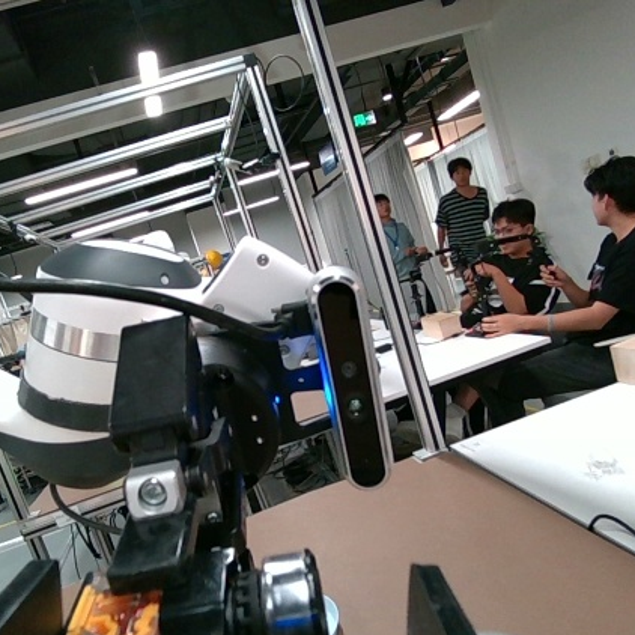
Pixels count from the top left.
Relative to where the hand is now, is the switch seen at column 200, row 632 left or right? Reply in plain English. Measured against the claw, the switch seen at column 200, row 632 lies left.
